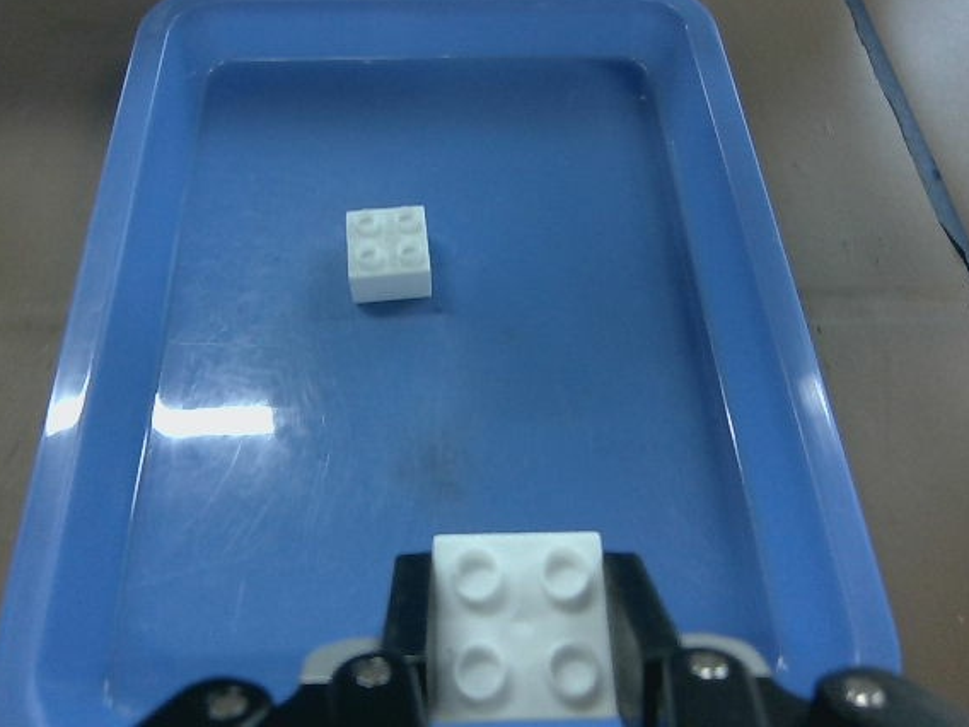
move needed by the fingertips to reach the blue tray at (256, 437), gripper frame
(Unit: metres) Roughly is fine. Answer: Left 0.09 m / up 0.00 m / forward 0.13 m
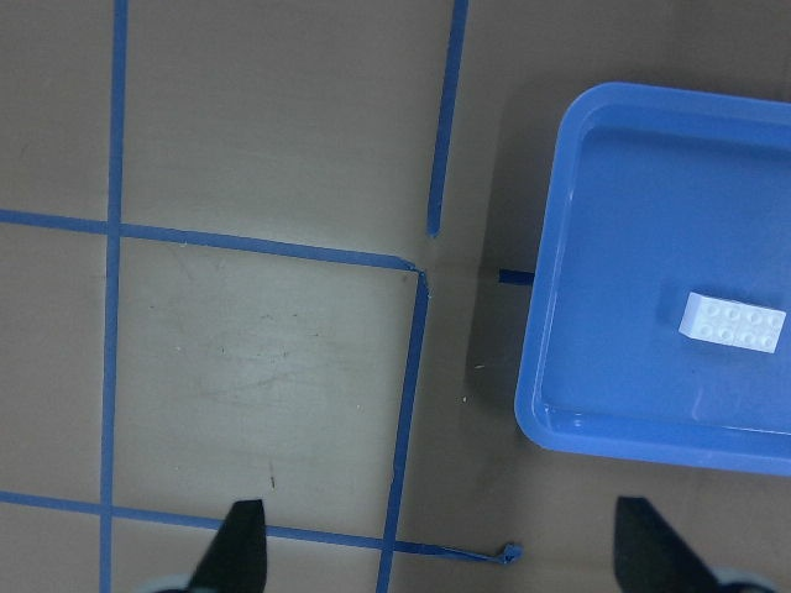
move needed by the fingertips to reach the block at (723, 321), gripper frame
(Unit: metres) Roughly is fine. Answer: Right 0.23 m / up 0.01 m / forward 0.26 m
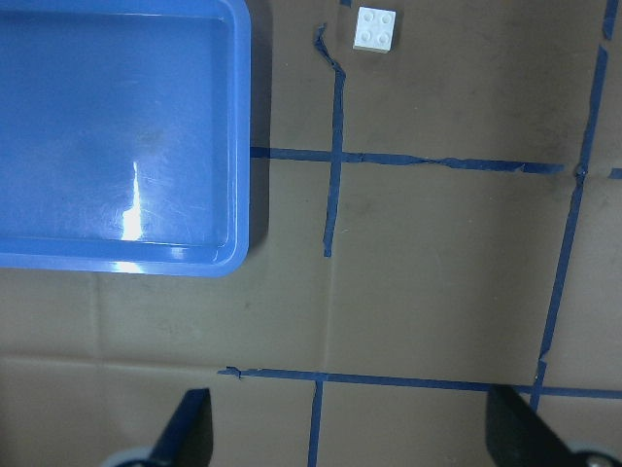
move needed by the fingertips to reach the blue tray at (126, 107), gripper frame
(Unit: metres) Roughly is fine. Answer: Left 0.19 m / up 0.15 m / forward 0.28 m
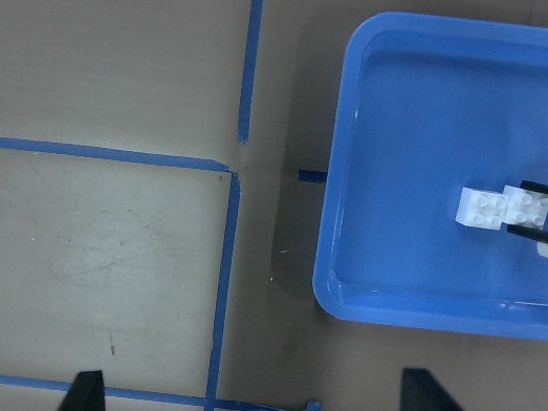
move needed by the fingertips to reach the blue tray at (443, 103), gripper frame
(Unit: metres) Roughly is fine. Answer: Right 0.19 m / up 0.11 m / forward 0.28 m
